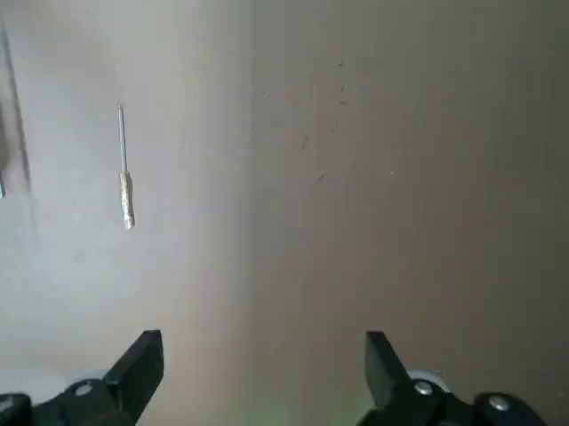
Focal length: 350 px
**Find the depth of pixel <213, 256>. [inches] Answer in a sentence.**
Pixel <213, 256> sits about 22.7 in away.

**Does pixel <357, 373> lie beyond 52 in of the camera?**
No

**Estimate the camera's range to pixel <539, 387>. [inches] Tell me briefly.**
Somewhere near 24.3 in.

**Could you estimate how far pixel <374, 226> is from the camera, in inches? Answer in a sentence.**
Pixel <374, 226> sits about 22.1 in away.

